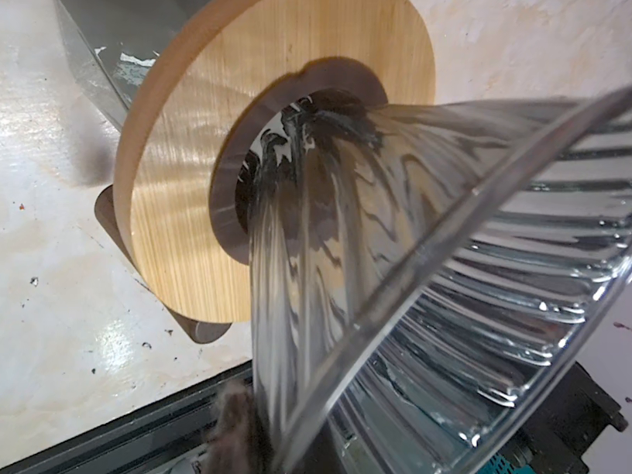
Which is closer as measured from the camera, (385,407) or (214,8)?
(214,8)

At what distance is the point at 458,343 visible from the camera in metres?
0.154

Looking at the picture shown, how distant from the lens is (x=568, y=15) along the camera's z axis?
40.2 cm

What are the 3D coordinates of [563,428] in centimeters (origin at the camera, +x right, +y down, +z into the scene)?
(18.0, 12.7, 44.0)

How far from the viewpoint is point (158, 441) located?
37.1cm

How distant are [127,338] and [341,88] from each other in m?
0.220

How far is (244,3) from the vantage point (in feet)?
0.345

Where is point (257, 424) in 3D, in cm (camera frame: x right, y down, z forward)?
(-1.0, 2.7, 9.0)

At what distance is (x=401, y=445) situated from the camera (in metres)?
0.145

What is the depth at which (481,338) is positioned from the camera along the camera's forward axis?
0.153 m

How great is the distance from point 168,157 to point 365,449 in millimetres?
82

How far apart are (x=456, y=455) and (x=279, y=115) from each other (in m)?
0.092

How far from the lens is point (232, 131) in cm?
11.8

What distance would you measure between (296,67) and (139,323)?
21.7cm

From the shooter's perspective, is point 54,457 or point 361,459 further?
point 54,457

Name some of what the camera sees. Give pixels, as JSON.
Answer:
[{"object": "wooden ring", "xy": [211, 170]}]

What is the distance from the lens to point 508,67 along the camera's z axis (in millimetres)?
390

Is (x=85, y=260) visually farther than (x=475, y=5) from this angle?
No
